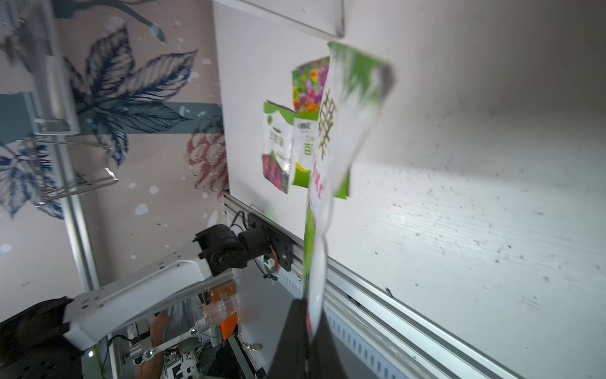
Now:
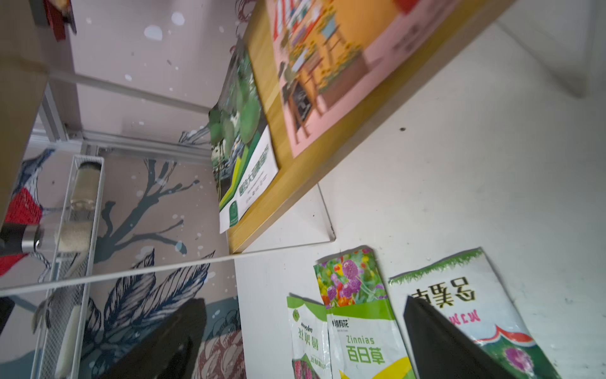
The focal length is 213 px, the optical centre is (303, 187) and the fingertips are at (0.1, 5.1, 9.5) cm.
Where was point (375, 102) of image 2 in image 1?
out of view
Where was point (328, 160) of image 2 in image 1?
out of view
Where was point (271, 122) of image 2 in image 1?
out of view
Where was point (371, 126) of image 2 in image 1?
out of view
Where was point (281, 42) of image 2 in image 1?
out of view
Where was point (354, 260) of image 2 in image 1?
[331, 65]
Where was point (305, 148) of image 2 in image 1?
out of view
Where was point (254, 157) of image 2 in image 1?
out of view
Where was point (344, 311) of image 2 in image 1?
[309, 116]
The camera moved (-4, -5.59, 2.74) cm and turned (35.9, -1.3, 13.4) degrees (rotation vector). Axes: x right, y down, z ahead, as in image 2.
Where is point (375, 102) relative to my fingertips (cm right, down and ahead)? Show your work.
Match in image 1: out of view, so can't triangulate
Depth by eye ≈ 9.9 cm
Right of the camera ≈ 3.3 cm
Down from the camera ≈ -3.7 cm
From the fingertips = (right, down, depth) − fingertips = (3.3, -3.7, 9.9) − (0.1, 5.1, 9.5) = (3.2, -8.8, 0.4) cm
Would the fingertips close on that exact spot? no
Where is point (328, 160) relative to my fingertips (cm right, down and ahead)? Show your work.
Match in image 1: out of view, so can't triangulate
Depth by eye ≈ 12.3 cm
Right of the camera = (x − centre x) × depth ÷ focal length = (328 − 303) × 12.3 ÷ 213 = 1.4 cm
Down from the camera = (y − centre y) × depth ÷ focal length = (160 − 187) × 12.3 ÷ 213 = -1.6 cm
From the fingertips = (right, down, depth) − fingertips = (1.4, -1.6, 12.3) − (0.1, 5.1, 9.5) = (1.3, -6.7, 2.8) cm
Would the fingertips close on that exact spot? no
